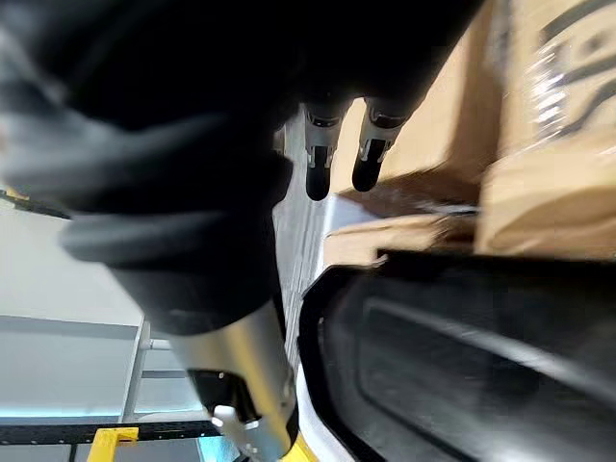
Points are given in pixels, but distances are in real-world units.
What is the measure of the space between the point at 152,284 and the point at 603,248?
179 millimetres

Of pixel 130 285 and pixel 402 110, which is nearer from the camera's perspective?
pixel 130 285

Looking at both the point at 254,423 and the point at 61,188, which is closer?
the point at 61,188

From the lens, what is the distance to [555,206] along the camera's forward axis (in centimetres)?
13.3

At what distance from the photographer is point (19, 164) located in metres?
0.051

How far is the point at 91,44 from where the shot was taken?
1.66 inches

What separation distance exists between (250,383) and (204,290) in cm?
4.0

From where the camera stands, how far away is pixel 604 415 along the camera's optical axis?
14.1cm

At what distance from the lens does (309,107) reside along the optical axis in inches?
4.30

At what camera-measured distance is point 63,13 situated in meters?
0.039

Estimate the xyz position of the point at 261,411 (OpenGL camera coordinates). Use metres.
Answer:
(-0.012, -0.057, -0.098)

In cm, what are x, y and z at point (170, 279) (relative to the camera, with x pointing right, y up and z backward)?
(-2.9, -0.8, -6.7)

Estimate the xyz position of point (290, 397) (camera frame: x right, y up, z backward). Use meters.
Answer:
(-0.003, -0.056, -0.106)

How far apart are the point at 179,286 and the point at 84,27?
49 millimetres

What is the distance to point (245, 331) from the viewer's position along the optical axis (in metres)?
0.083

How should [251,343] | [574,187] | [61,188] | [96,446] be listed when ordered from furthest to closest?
[96,446], [574,187], [251,343], [61,188]

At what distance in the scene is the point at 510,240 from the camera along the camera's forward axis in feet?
0.508

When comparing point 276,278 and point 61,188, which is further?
point 276,278

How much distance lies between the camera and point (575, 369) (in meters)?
0.152

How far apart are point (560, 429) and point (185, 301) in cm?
20.7

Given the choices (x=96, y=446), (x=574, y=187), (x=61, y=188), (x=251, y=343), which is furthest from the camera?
(x=96, y=446)

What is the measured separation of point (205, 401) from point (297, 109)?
0.093 meters
